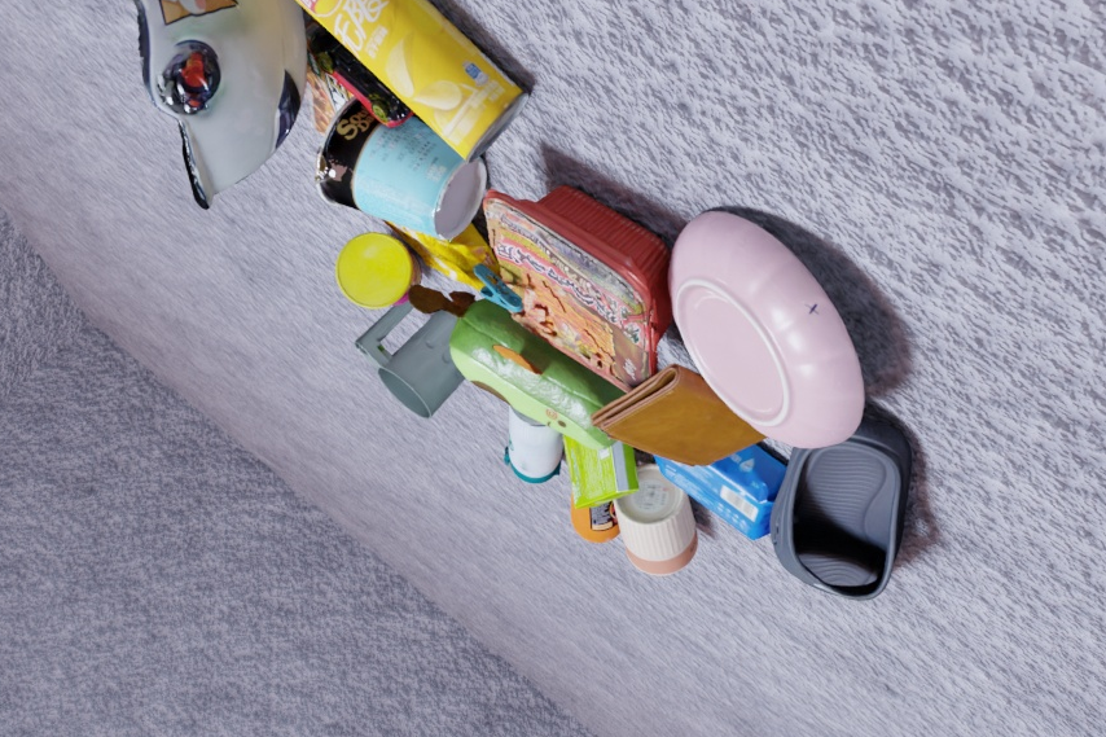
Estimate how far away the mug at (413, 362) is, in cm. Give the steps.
Opposite edges: (382, 314), (456, 390)
Actual span parallel to the image plane ≈ 12.2 cm
Apparent span = √((456 - 382)² + (390 - 314)²) = 106 px
Focal length ≈ 1190 px
Distance = focal length × actual span / apparent span = 1190 × 12.2 / 106 = 137.0 cm
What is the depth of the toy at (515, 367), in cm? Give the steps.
Opposite edges: (409, 291), (597, 411)
Actual span parallel to the image plane ≈ 21.0 cm
Apparent span = √((597 - 409)² + (411 - 291)²) = 223 px
Distance = focal length × actual span / apparent span = 1190 × 21.0 / 223 = 112.1 cm
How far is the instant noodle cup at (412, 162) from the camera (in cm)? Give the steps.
Opposite edges: (324, 139), (484, 196)
Actual span parallel to the image plane ≈ 14.8 cm
Apparent span = √((484 - 324)² + (196 - 139)²) = 170 px
Distance = focal length × actual span / apparent span = 1190 × 14.8 / 170 = 103.6 cm
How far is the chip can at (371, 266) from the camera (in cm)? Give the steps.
Opposite edges: (334, 270), (419, 270)
Actual span parallel to the image plane ≈ 8.6 cm
Apparent span = 419 - 334 = 85 px
Distance = focal length × actual span / apparent span = 1190 × 8.6 / 85 = 120.4 cm
